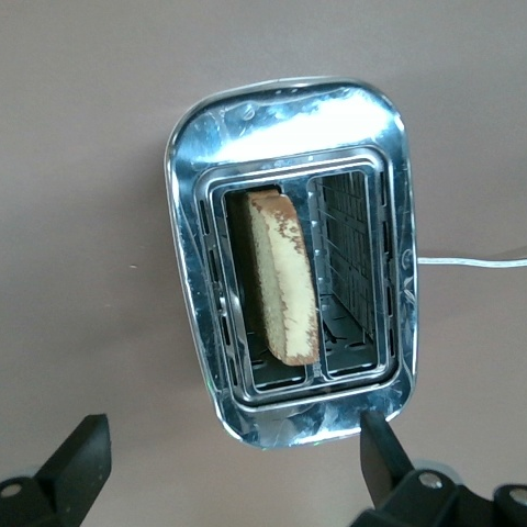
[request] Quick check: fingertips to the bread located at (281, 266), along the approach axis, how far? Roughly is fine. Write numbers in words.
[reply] Seven centimetres.
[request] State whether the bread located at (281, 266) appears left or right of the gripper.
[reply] Right.
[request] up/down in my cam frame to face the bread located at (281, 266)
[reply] Up.
